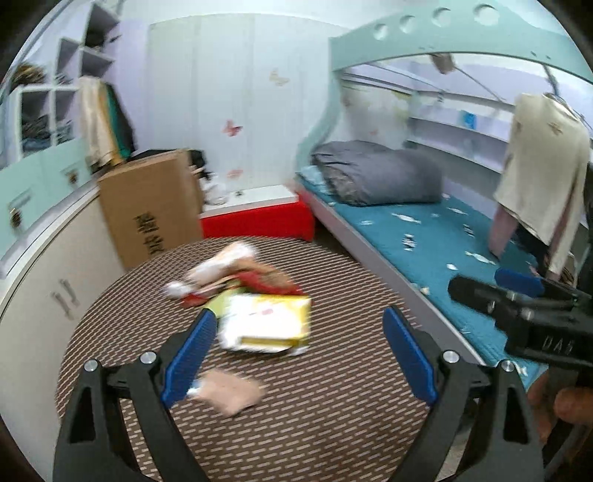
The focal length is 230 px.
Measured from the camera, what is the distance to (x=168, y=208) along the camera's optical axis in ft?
3.014

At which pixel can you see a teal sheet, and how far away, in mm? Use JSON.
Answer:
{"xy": [426, 237], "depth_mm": 1048}

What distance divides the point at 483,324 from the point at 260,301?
76.1 cm

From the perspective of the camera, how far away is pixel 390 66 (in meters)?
1.117

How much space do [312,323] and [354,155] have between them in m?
1.422

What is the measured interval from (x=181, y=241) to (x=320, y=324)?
96.5 centimetres

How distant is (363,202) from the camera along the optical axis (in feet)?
4.311

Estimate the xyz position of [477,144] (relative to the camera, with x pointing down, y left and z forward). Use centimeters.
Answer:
(-80.5, -139.0, 121.6)

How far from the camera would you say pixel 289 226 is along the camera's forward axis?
161.5cm

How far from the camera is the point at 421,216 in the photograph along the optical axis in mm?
1272

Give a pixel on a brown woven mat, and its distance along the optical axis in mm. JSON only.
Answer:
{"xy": [297, 426], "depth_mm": 181}

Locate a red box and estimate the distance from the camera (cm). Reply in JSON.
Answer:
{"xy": [259, 221], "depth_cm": 151.8}

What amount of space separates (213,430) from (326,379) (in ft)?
0.464

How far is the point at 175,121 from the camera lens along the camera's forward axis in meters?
1.249

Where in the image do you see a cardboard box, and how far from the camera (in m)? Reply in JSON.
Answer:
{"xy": [148, 208], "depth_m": 0.870}

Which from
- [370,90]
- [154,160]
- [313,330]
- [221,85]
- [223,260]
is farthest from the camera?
[370,90]

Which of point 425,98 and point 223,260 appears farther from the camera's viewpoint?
point 425,98

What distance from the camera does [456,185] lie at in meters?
1.576

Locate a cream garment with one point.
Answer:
(537, 167)

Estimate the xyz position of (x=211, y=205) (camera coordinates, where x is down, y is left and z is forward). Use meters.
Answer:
(-0.288, 0.591, 1.455)

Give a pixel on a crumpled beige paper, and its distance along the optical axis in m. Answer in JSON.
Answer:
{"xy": [230, 393], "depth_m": 0.192}

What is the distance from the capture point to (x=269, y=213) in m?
1.512

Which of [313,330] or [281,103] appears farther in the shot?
[281,103]
